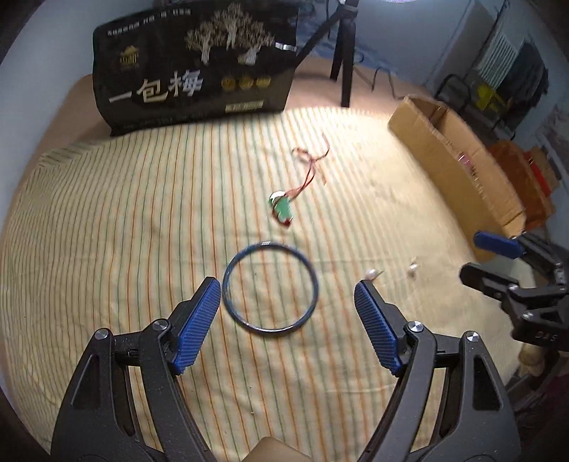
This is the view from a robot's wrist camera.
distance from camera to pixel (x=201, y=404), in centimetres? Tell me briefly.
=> Pixel (x=201, y=404) has a depth from the camera of 10.6 cm.
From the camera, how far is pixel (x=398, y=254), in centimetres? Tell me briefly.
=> The estimated depth of pixel (x=398, y=254) from the camera is 18.8 cm.
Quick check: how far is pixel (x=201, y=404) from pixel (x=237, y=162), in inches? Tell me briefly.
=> The estimated distance from pixel (x=237, y=162) to pixel (x=201, y=404) is 8.3 in.
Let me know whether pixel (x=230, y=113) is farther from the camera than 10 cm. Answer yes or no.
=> yes
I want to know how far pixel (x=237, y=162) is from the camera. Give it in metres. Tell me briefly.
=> Looking through the camera, pixel (x=237, y=162) is about 0.205 m away.
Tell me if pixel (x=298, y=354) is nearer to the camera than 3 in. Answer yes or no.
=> no
